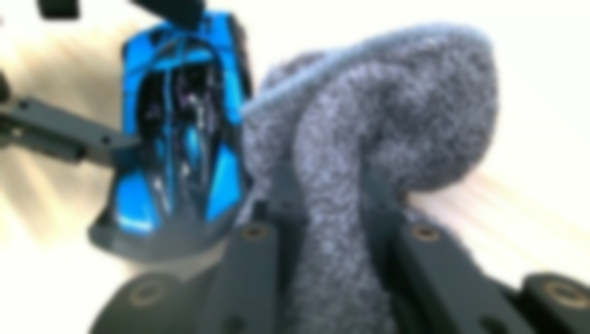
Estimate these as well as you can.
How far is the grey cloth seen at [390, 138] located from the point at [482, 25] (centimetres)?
approx. 14.1 centimetres
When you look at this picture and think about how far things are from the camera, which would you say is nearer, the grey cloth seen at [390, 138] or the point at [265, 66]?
the grey cloth seen at [390, 138]
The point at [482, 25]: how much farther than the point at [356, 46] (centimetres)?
approx. 8.8 centimetres
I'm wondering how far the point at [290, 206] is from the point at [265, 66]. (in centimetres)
approx. 13.7 centimetres
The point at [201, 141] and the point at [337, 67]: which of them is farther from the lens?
the point at [201, 141]
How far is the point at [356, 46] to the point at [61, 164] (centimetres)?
approx. 17.7 centimetres
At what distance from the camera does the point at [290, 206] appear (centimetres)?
approx. 6.7 centimetres
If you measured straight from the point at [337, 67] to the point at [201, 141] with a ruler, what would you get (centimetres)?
approx. 7.0 centimetres
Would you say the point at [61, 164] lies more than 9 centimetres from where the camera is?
yes
